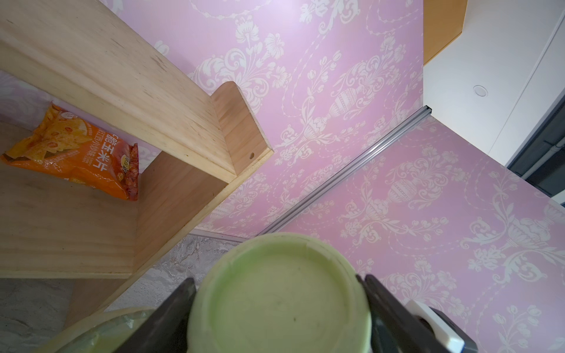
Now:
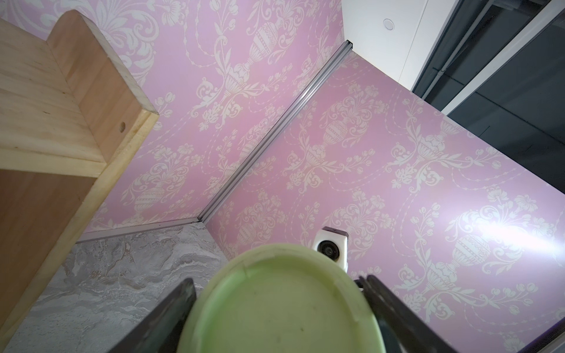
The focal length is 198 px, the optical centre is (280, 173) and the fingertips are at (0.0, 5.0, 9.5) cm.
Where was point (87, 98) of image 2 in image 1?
[231, 134]
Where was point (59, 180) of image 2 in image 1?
[203, 179]
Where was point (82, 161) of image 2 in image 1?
[227, 171]
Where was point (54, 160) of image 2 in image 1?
[216, 168]
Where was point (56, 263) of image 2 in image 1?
[183, 233]
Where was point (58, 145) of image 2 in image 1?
[218, 159]
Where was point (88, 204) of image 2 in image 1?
[216, 200]
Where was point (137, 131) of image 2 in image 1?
[259, 160]
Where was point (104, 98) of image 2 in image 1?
[243, 136]
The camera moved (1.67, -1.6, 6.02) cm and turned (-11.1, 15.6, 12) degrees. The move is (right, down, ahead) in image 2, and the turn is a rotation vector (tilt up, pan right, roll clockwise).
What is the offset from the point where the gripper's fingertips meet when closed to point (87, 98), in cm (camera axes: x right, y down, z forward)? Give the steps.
Same point in image 1: (231, 134)
Lens distortion: small
Corrected for the turn = (231, 134) rotated by (11.1, -15.6, -12) degrees = (150, 104)
Disparity in x = 150 − 87 = 63 px
Pixels from centre = 150 − 280 = -130 px
Depth = (focal length × move right − pixels from centre × move ahead) ÷ disparity = (198 × 1.67 − (-130) × 6.02) ÷ 63 = (330.66 − (-782.6)) ÷ 63 = 1113.26 ÷ 63 = 17.7 cm
Right of the camera ≈ -17.3 cm
Down from the camera ≈ -6.2 cm
Offset = (right, down, depth) − fingertips = (-17.3, -6.2, 17.7) − (0.0, 5.0, 9.5) = (-17.3, -11.2, 8.2) cm
Between the fingers? no
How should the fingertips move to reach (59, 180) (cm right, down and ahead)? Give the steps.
Same point in image 1: (203, 179)
Lens distortion: small
Corrected for the turn = (203, 179) rotated by (11.1, -15.6, -12) degrees = (131, 163)
Disparity in x = 131 − 59 = 72 px
Pixels from centre = 131 − 280 = -149 px
Depth = (focal length × move right − pixels from centre × move ahead) ÷ disparity = (198 × 1.67 − (-149) × 6.02) ÷ 72 = (330.66 − (-896.98)) ÷ 72 = 1227.64 ÷ 72 = 17.1 cm
Right of the camera ≈ -19.2 cm
Down from the camera ≈ 0.5 cm
Offset = (right, down, depth) − fingertips = (-19.2, 0.5, 17.1) − (0.0, 5.0, 9.5) = (-19.2, -4.5, 7.6) cm
Between the fingers? no
